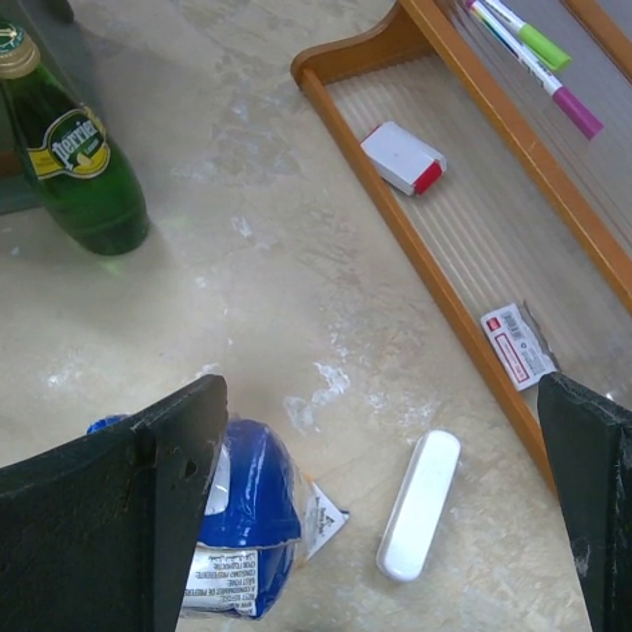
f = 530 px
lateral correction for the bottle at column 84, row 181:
left
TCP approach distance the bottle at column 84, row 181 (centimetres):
21.6
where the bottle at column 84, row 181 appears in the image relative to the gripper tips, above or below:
above
